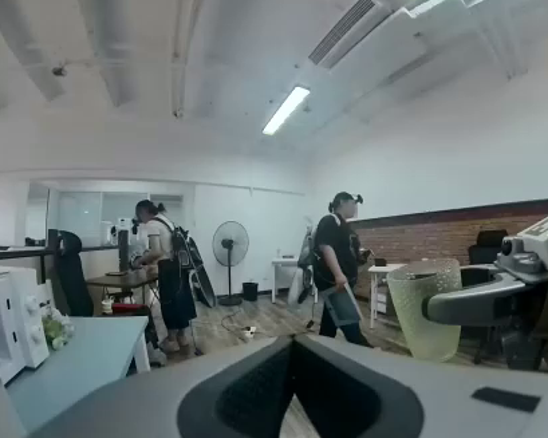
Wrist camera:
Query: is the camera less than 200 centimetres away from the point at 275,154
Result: No
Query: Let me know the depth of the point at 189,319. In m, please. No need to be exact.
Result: 1.83 metres
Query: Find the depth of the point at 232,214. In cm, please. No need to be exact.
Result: 386 centimetres
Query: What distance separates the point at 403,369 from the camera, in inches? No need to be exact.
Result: 2 inches
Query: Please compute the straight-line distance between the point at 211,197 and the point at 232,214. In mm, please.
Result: 519 millimetres
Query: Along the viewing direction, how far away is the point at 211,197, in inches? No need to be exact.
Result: 147 inches
